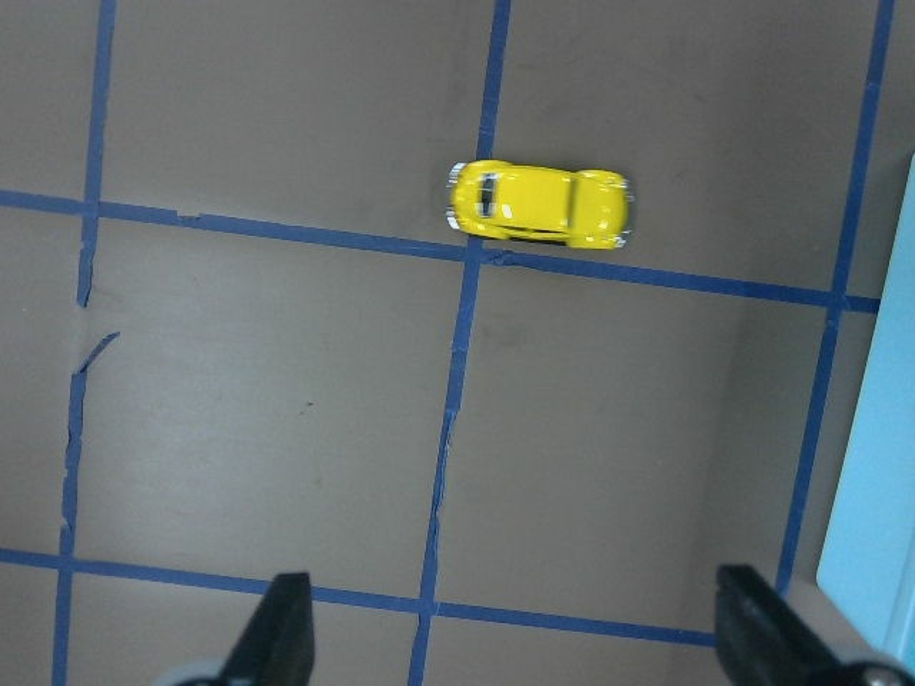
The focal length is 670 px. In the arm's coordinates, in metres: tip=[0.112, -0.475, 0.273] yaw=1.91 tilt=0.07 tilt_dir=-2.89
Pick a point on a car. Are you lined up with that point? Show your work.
Car: at (503, 200)
Going straight down, the gripper lands at: (477, 412)
Gap right in the picture: about 0.018 m
Gap up in the picture: about 0.133 m
Picture right, in the arm's axes = (cos(yaw), sin(yaw)) = (cos(1.91), sin(1.91)) = (-0.333, 0.943)
Picture up, in the arm's axes = (-sin(yaw), cos(yaw)) = (-0.943, -0.333)
Move = gap right * picture right + gap up * picture up = 0.018 * (-0.333, 0.943) + 0.133 * (-0.943, -0.333) = (-0.131, -0.027) m
Target = tip + move = (0.112, -0.475) + (-0.131, -0.027) = (-0.019, -0.502) m
Length of the move = sqrt((-0.131)^2 + (-0.027)^2) = 0.134 m
Lined up (within 0.02 m)? 0.134 >= 0.02, so no
